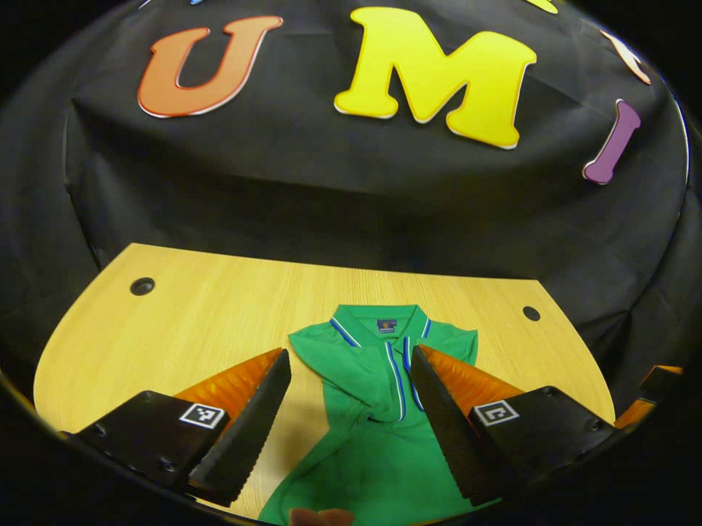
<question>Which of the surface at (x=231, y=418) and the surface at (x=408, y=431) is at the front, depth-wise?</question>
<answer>The nearer one is the surface at (x=231, y=418).</answer>
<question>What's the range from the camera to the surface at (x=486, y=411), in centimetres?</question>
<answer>Close to 7 cm.</answer>
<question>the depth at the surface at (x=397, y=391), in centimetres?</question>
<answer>About 28 cm from the camera.</answer>
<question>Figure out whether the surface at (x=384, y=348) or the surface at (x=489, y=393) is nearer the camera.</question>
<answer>The surface at (x=489, y=393), I think.</answer>
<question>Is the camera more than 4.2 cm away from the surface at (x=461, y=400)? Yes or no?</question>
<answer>Yes.</answer>
